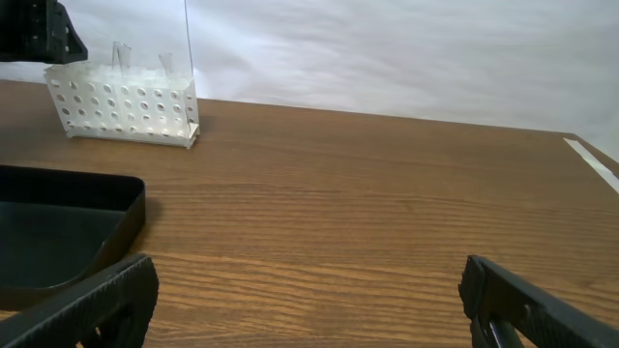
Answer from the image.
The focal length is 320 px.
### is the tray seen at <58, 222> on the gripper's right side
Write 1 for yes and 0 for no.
0

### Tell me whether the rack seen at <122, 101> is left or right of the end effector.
Left

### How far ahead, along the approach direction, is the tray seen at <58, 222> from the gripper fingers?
180 mm

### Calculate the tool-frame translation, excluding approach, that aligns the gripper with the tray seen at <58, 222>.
Left by 257 mm and down by 118 mm

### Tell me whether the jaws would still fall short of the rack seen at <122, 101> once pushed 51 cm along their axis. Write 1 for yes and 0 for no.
0

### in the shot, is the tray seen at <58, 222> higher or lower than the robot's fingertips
Higher

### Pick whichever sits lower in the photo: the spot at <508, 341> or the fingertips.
The spot at <508, 341>

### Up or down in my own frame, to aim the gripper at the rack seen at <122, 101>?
Down

